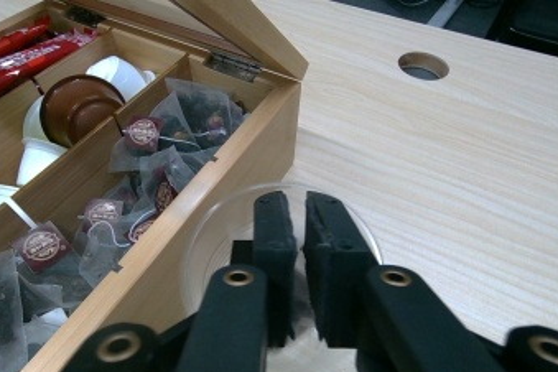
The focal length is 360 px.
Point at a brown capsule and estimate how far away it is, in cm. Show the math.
Pixel: (74, 102)
Endpoints: (45, 129), (107, 82)
Apparent size = √((107 - 45)² + (129 - 82)²) = 78 px
Physical size ≈ 4.6 cm
Depth = focal length · physical size / apparent size = 360 · 4.6 / 78 = 21.2 cm
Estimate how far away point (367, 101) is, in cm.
32.8
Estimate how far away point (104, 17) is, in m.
0.26
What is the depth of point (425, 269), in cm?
22.8
